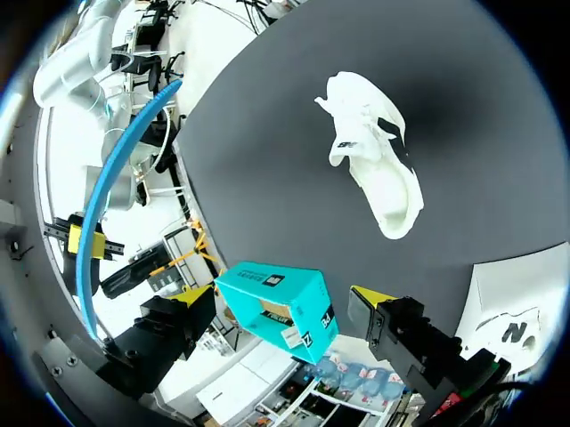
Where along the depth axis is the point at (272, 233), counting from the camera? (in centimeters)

58.1

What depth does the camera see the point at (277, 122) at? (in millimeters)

414

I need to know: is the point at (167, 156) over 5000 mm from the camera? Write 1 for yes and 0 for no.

0

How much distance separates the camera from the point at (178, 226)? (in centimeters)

278.7

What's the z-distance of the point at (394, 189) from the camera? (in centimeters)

23.9

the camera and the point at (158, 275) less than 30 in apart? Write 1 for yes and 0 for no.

0

